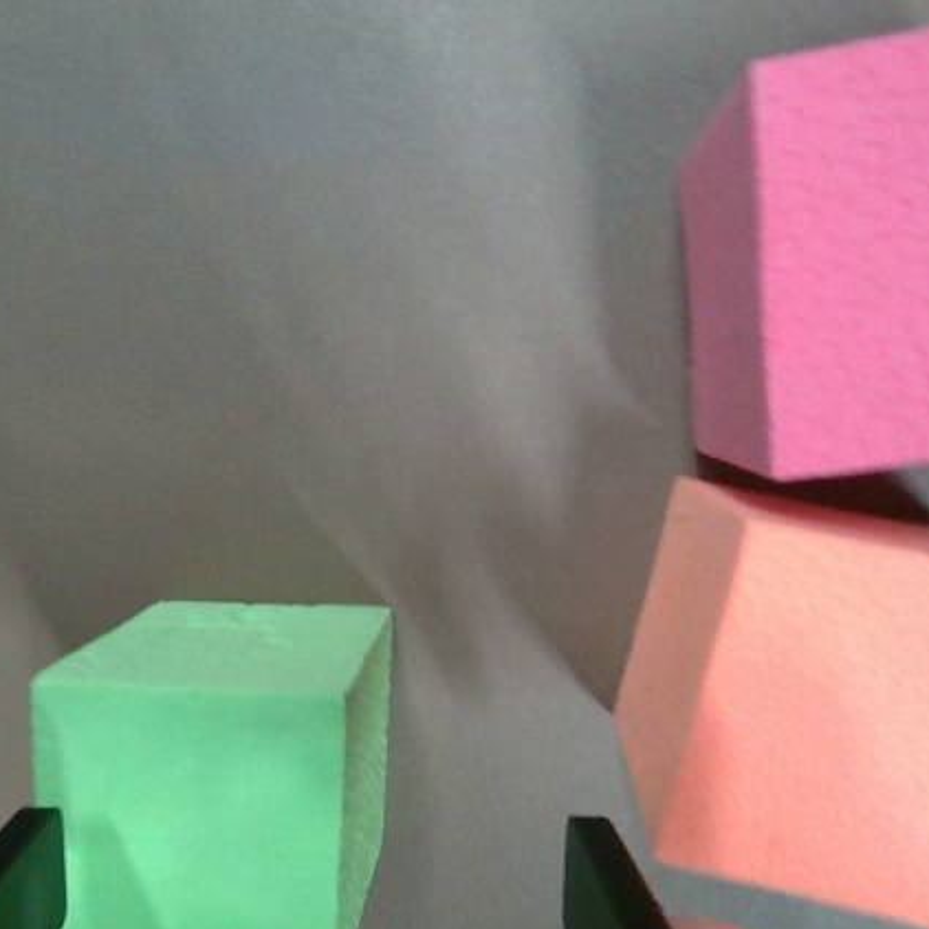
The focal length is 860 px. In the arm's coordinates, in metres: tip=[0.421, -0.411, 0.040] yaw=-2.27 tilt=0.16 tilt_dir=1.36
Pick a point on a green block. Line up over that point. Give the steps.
Green block: pixel (221, 795)
Where the gripper would land: (316, 860)
Offset right in the image ≈ -0.013 m
Offset up in the image ≈ 0.019 m
Image right, in the arm's axes = (cos(yaw), sin(yaw)) = (cos(-2.27), sin(-2.27)) = (-0.644, -0.765)
Image up, in the arm's axes = (-sin(yaw), cos(yaw)) = (0.765, -0.644)
Move = offset right · image right + offset up · image up = -0.013 · (-0.644, -0.765) + 0.019 · (0.765, -0.644) = (0.023, -0.002) m
New position = tip + move = (0.421, -0.411) + (0.023, -0.002) = (0.444, -0.413) m
Length of the move = √(0.023² + (-0.002)²) = 0.023 m
Lined up already (within 0.02 m)? 0.023 ≥ 0.02, so no
